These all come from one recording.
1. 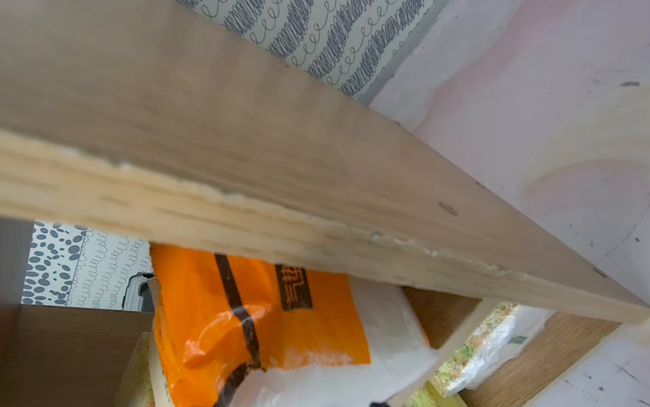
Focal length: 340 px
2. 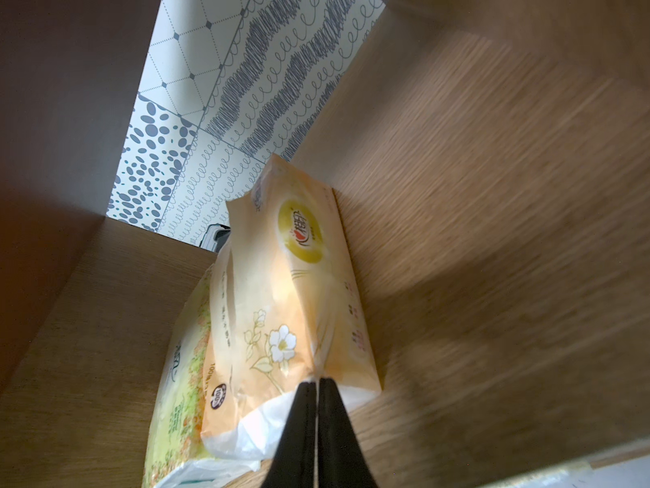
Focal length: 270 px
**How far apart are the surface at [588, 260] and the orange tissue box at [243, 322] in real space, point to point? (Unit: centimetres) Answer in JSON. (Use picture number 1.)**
{"result_cm": 24.4}

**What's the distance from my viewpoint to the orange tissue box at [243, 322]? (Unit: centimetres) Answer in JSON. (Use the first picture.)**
{"result_cm": 10.4}

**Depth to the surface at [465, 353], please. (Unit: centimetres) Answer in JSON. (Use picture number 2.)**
{"result_cm": 9.2}

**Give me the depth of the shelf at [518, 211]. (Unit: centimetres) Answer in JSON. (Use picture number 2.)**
{"result_cm": 9.2}

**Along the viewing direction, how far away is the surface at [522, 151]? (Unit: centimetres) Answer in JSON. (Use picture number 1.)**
{"result_cm": 29.7}

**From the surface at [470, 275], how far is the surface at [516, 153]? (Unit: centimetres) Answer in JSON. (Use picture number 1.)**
{"result_cm": 23.5}

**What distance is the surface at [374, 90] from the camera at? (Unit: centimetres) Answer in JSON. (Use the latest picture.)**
{"result_cm": 19.1}

